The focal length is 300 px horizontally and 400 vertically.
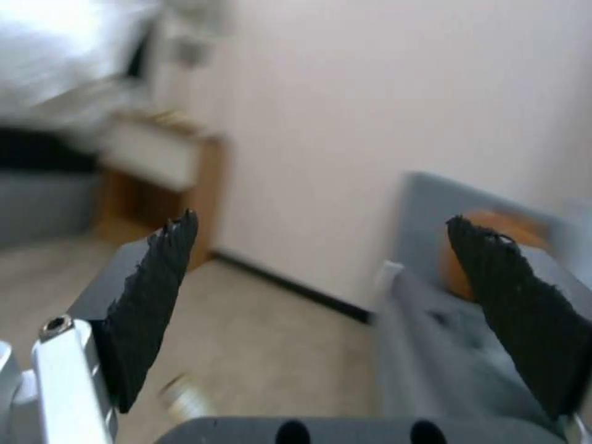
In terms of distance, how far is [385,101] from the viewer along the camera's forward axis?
1349 millimetres

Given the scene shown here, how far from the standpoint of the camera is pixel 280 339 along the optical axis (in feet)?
3.465

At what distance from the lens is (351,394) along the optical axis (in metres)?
0.918

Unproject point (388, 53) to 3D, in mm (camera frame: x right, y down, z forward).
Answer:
(409, -568, 1334)

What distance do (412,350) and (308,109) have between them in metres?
0.996

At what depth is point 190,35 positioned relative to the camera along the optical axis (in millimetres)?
1484

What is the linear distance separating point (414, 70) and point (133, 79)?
1312 millimetres

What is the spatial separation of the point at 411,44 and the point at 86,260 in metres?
1.457

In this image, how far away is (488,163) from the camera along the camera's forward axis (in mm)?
1288

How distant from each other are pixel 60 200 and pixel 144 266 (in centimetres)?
132.6

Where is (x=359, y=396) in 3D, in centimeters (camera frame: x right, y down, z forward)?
(19.4, 40.1, 92.6)

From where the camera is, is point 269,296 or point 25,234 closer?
point 25,234

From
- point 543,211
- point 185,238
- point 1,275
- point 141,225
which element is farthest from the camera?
point 141,225

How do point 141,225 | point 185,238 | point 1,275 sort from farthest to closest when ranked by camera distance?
point 141,225
point 1,275
point 185,238

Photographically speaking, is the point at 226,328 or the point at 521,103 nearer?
the point at 226,328

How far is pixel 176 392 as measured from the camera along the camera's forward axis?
0.692m

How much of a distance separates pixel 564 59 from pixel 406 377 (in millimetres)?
1265

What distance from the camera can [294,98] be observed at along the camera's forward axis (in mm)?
1422

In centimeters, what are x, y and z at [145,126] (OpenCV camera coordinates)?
(-58.9, -28.4, 116.7)

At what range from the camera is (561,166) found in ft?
4.064

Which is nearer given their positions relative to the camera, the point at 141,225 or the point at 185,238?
the point at 185,238

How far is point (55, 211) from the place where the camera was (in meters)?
1.095

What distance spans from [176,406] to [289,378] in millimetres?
335
